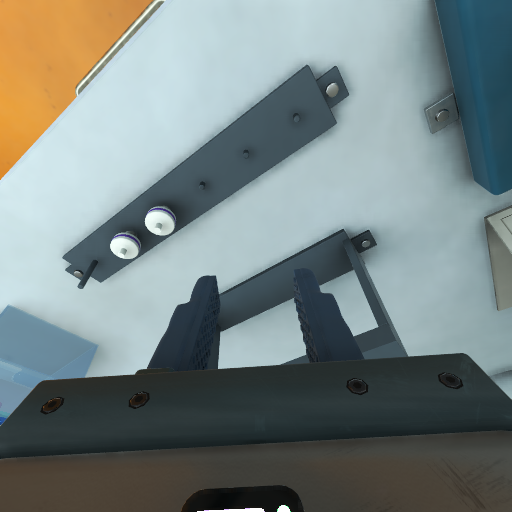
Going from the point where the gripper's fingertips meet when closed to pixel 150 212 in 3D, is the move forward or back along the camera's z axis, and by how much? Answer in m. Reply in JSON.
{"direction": "forward", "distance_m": 0.099}

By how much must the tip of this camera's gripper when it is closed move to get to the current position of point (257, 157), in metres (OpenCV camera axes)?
(0.001, -0.104, 0.091)

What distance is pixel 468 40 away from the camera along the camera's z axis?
18.2 centimetres

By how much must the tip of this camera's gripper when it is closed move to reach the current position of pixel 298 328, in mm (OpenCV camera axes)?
(63, 90, 268)

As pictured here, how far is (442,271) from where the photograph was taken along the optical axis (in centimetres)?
36.3

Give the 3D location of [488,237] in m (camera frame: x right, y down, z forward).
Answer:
(0.261, -0.021, 0.325)

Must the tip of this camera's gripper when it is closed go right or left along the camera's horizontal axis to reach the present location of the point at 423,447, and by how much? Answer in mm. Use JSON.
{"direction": "right", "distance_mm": 30}

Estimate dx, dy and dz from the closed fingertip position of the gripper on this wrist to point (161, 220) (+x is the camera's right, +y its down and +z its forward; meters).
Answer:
(-0.087, -0.050, 0.102)

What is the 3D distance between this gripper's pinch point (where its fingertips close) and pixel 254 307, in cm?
22.9

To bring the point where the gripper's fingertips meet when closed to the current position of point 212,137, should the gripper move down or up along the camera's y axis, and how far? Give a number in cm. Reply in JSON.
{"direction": "up", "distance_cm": 11.9}

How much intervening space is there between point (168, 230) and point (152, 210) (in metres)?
0.023

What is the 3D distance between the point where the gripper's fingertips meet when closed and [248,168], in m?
0.137

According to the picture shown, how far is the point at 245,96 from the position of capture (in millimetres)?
228

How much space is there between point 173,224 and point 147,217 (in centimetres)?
2.3

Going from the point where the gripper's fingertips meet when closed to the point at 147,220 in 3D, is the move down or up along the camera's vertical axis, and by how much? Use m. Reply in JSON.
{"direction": "up", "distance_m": 0.050}

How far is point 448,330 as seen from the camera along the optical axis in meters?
0.447

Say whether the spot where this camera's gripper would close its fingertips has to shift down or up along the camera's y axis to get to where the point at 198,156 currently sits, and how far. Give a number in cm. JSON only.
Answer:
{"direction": "up", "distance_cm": 10.4}

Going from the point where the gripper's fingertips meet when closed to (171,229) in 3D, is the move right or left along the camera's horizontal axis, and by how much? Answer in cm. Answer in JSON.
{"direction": "left", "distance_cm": 8.0}

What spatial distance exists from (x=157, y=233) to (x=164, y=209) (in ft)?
0.084

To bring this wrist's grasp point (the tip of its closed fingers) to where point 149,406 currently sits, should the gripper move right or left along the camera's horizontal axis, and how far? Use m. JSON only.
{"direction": "left", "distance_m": 0.024}
